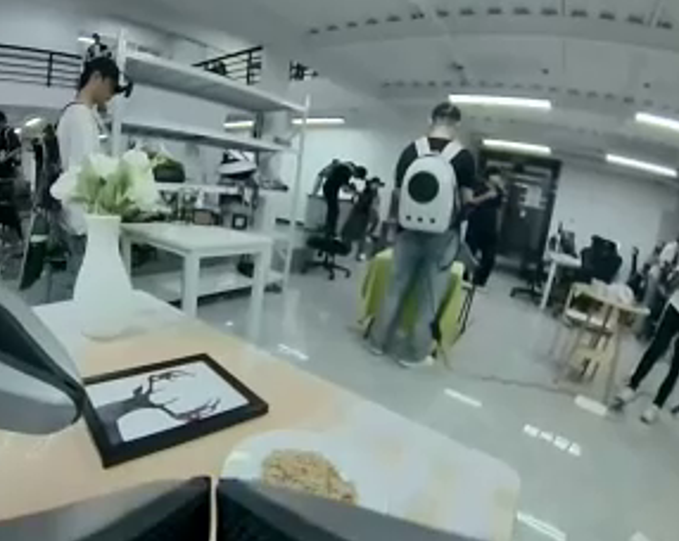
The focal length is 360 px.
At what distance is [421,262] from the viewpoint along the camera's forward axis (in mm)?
2431

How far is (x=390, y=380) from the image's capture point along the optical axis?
92.06 inches

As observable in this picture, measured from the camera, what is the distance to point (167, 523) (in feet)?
0.230

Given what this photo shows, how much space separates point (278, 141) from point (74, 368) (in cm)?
356.1

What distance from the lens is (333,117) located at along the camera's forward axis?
19.231 feet

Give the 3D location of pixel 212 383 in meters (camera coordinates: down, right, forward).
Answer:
(0.149, -0.160, 0.428)

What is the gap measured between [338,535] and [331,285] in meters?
4.338

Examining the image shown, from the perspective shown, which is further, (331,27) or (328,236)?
(328,236)

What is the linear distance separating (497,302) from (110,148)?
4937 millimetres

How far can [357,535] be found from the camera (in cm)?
6.7

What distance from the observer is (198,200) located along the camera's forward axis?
7.070ft

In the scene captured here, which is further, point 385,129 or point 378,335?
point 385,129

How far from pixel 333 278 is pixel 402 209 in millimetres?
2495

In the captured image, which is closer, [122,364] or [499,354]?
[122,364]

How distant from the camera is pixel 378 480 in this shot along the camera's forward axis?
0.337 m

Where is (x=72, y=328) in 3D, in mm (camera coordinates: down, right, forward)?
(97, -449, 485)

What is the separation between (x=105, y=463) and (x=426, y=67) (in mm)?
5158

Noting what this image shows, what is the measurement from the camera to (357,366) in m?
2.444

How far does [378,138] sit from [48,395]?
5.951 metres

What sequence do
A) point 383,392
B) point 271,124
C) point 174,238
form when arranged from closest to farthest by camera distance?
1. point 174,238
2. point 383,392
3. point 271,124

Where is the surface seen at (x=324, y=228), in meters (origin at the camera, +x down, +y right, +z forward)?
(-0.547, -0.192, 4.759)

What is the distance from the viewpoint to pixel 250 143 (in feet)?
9.648

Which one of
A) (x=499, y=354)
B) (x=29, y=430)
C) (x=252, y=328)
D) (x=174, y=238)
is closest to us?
(x=29, y=430)
